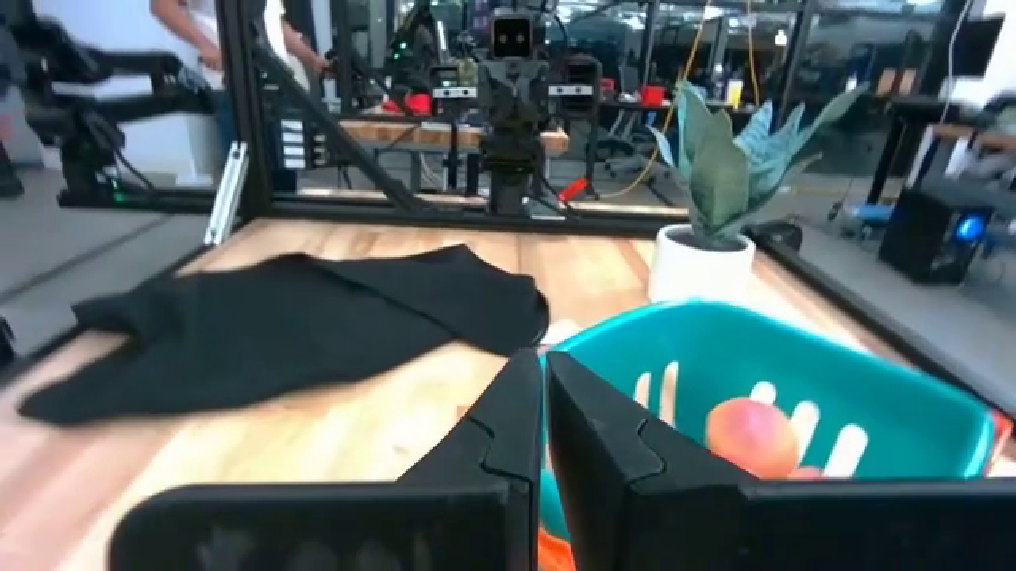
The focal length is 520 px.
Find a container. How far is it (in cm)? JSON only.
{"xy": [794, 398], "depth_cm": 32.0}
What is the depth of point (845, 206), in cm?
393.3
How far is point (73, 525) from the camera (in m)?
0.261
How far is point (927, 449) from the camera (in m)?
0.263
